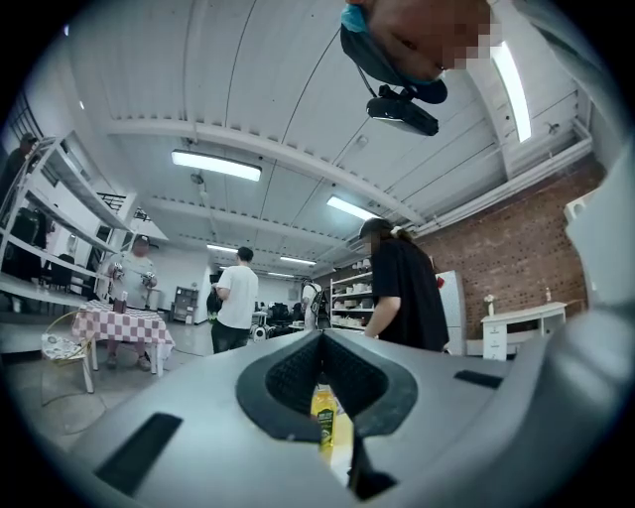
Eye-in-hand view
Check if the spot at pixel <245, 224> is closer to camera than the spot at pixel <277, 200>.
a: No
b: Yes
Answer: a
How far into the scene is the spot at pixel <305, 211>, counting from the camera?
a: 3.02 metres
b: 0.90 metres
c: 5.52 metres
d: 1.65 metres
Answer: a
Is the spot at pixel <408, 183> more than 1 metre from where the picture was taken?
a: Yes
b: No
Answer: a
Range to the spot at pixel <318, 268>?
a: 9.75 metres
b: 3.27 metres
c: 5.65 metres
Answer: c
